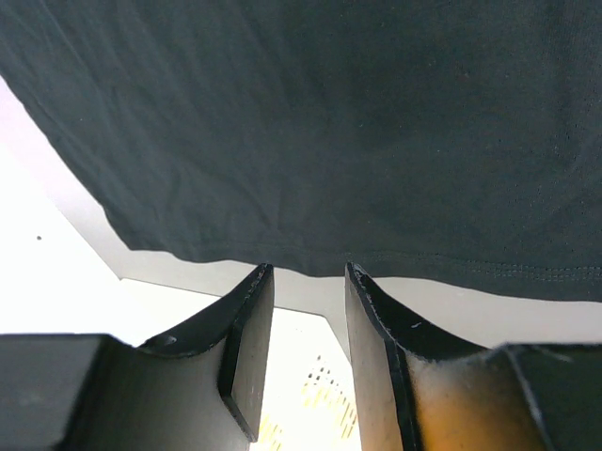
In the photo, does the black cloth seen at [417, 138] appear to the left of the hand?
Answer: Nope.
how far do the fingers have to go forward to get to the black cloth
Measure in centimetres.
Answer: About 5.7 cm.
